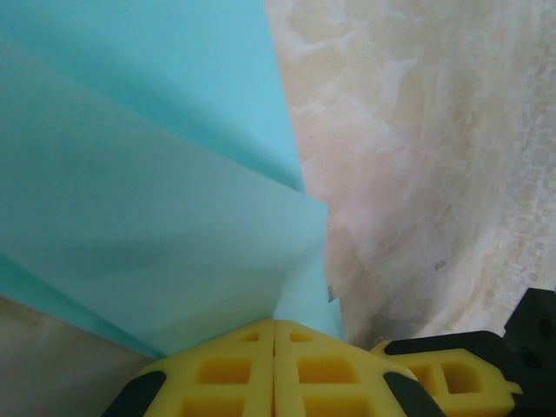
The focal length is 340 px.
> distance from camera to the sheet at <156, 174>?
roughly 6.4 cm
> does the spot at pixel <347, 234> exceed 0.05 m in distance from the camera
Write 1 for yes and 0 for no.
1
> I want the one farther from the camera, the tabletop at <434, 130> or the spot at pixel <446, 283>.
the spot at pixel <446, 283>
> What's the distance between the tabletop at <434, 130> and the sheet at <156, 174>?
roughly 11.5 cm
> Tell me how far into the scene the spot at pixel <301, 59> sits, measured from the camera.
roughly 8.2 cm
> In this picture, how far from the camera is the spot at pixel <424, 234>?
roughly 15.1 cm
